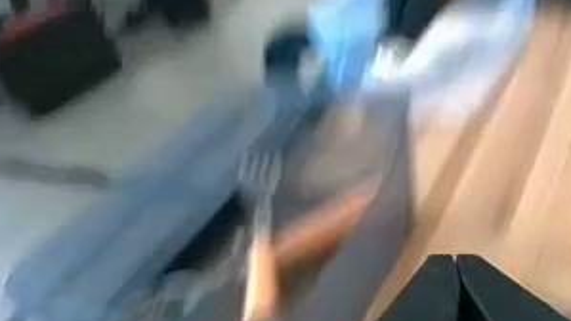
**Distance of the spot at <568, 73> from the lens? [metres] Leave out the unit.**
0.471

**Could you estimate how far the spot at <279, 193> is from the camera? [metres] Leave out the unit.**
0.445

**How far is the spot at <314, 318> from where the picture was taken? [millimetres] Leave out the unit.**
278

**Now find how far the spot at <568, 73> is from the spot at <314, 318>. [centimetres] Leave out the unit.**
32.2

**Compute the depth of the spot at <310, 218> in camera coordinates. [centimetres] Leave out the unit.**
38.4

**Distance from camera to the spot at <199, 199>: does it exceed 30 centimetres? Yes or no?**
Yes

